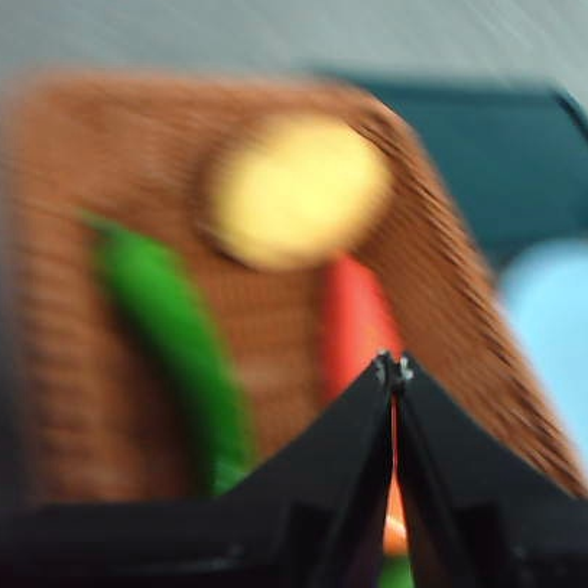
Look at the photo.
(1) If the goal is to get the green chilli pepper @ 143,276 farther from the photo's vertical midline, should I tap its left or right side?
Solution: Right
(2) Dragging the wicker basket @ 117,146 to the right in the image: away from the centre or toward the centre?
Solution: Toward the centre
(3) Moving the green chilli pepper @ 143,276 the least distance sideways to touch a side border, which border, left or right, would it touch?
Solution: Left
